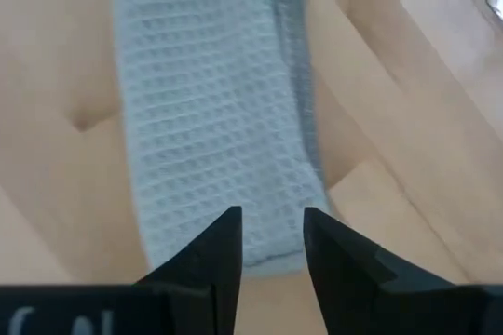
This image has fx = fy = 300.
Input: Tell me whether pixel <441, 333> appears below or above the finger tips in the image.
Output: below
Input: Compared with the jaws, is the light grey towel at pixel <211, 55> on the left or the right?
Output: left
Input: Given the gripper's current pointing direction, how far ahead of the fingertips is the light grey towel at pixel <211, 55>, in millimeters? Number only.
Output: 85
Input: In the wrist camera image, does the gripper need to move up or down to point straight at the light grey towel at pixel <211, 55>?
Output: up
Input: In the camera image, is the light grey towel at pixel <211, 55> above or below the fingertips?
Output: above
